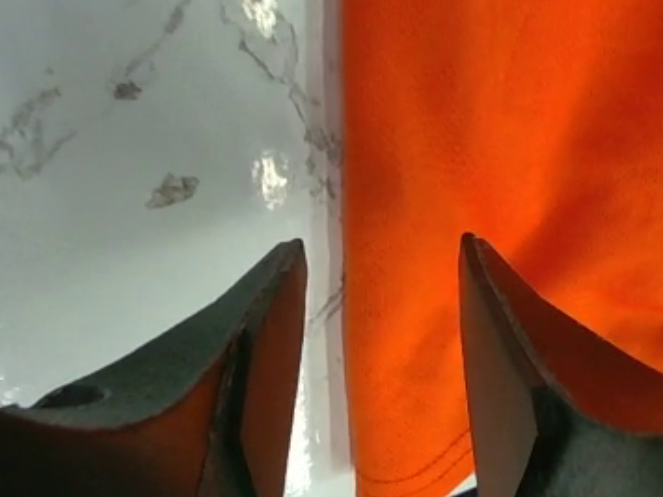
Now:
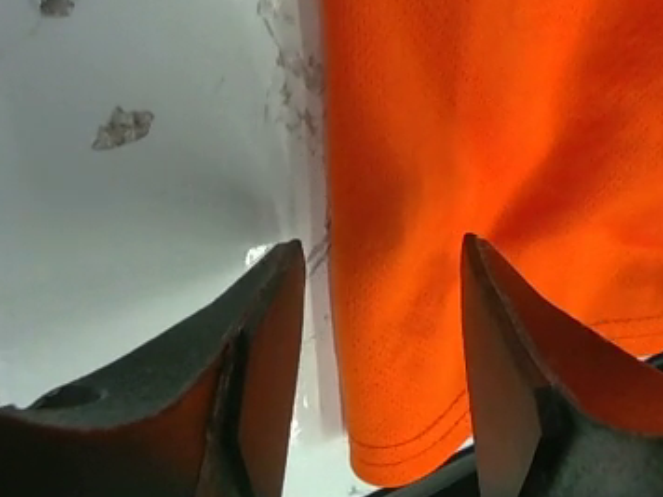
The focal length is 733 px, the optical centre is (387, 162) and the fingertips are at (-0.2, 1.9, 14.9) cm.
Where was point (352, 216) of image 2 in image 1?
[364, 267]
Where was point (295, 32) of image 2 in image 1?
[320, 113]
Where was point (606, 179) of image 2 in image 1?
[594, 245]
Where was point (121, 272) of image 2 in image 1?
[162, 313]
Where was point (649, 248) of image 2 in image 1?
[636, 309]
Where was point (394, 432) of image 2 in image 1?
[397, 468]
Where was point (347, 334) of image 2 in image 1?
[356, 375]
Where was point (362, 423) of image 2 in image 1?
[367, 458]
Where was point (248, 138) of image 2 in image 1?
[277, 202]
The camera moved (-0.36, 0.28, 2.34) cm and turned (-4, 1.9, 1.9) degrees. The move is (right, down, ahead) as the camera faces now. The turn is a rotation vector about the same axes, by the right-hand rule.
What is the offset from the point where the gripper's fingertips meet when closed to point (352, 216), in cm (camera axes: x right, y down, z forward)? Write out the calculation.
Match in image 1: (364, 267)
Lens distortion: small
With the camera's turn undone = (364, 267) rotated by (4, -1.9, -1.9) degrees = (343, 216)
Shift in x = 343 - 352 = -9 px, too small to triangulate
Estimated depth ≈ 15.1 cm
Right of the camera = (x - centre x) × depth / focal length = (352 - 387) × 15.1 / 733 = -0.7 cm
Down from the camera = (y - centre y) × depth / focal length = (216 - 162) × 15.1 / 733 = 1.1 cm
Offset = (right, down, depth) - fingertips = (-0.7, 1.1, 15.1) - (-0.2, 1.9, 14.9) = (-0.5, -0.8, 0.2) cm
Between the fingers? maybe
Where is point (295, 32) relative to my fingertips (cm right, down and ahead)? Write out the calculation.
Match in image 1: (320, 113)
Lens distortion: small
With the camera's turn undone = (320, 113) rotated by (4, -1.9, -1.9) degrees = (292, 64)
Shift in y = 64 - 32 = 32 px
Pixels from centre = 64 - 162 = -98 px
Depth = (focal length × move down - pixels from centre × move ahead) / shift = (733 × 0.28 - (-98) × 2.34) / 32 = (205.24 - (-229.32)) / 32 = 434.56 / 32 = 13.6 cm
Right of the camera = (x - centre x) × depth / focal length = (295 - 387) × 13.6 / 733 = -1.7 cm
Down from the camera = (y - centre y) × depth / focal length = (32 - 162) × 13.6 / 733 = -2.4 cm
Offset = (right, down, depth) - fingertips = (-1.7, -2.4, 13.6) - (-0.2, 1.9, 14.9) = (-1.5, -4.3, -1.3) cm
Between the fingers? no
